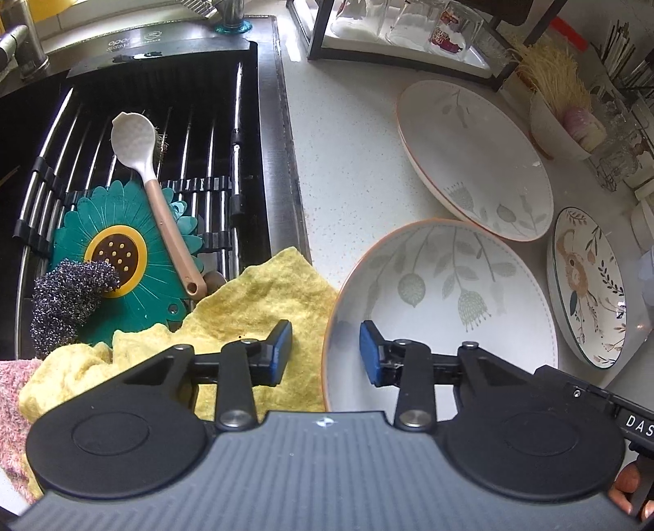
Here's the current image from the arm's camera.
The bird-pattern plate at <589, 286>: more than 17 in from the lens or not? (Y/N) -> N.
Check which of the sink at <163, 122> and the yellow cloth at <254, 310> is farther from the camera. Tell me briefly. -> It's the sink.
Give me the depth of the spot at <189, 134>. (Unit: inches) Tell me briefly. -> Maybe 12.2 in.
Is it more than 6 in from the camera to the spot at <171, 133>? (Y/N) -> Y.
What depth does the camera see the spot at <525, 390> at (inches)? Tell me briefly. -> I'd estimate 2.4 in.
